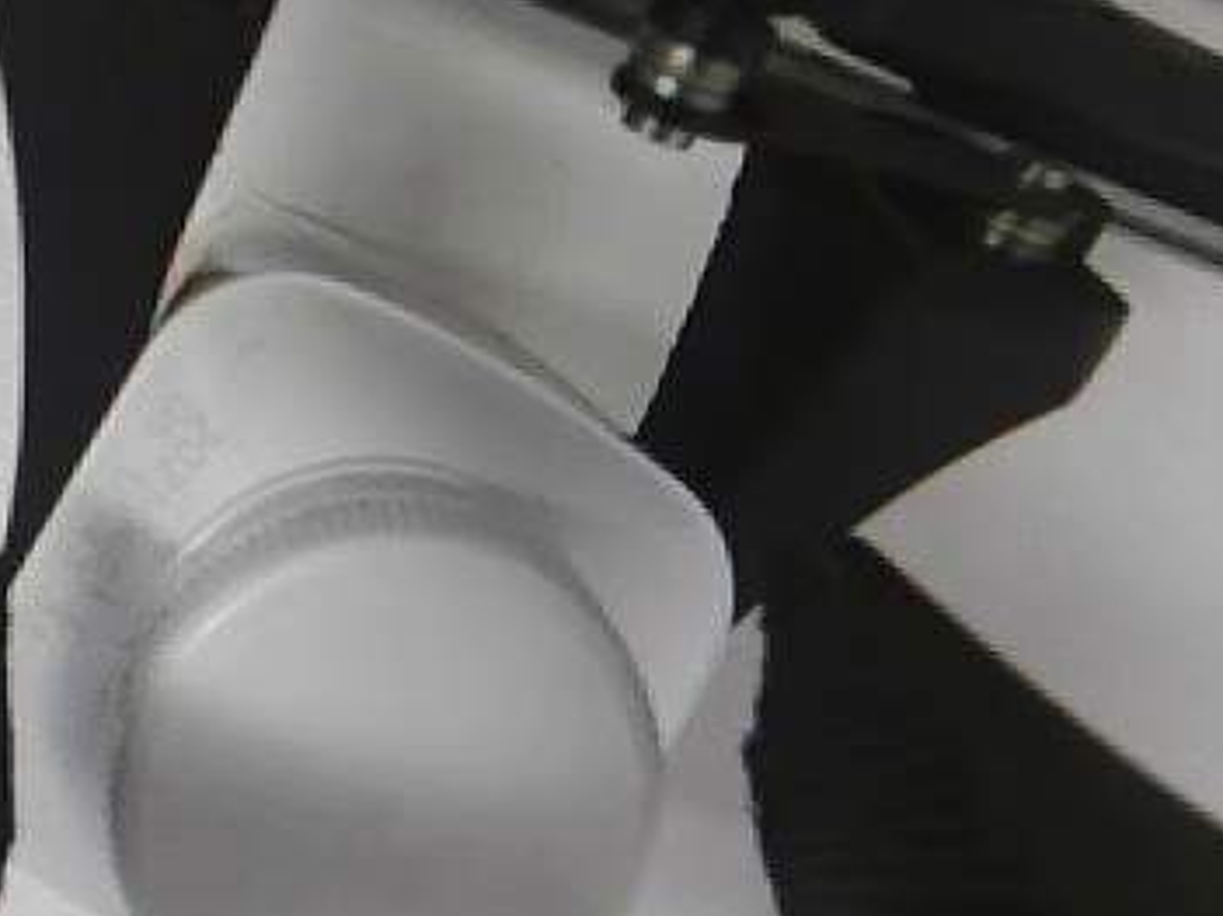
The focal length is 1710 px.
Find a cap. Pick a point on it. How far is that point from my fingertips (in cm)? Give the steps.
Where the fingertips would meet: pixel (394, 679), depth ≈ 12.1 cm
Cap: pixel (388, 764), depth ≈ 10.8 cm
Forward = object depth − fingertip depth = 10.8 − 12.1 = -1.3 cm
Right of the fingertips ≈ 0.0 cm
Down from the fingertips ≈ 0.3 cm
Distance = √(forward² + right² + down²) = √((-1.3)² + 0.0² + 0.3²) = 1.3 cm
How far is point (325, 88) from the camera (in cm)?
22.8
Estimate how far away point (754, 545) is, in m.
0.15
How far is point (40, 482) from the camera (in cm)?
13.9
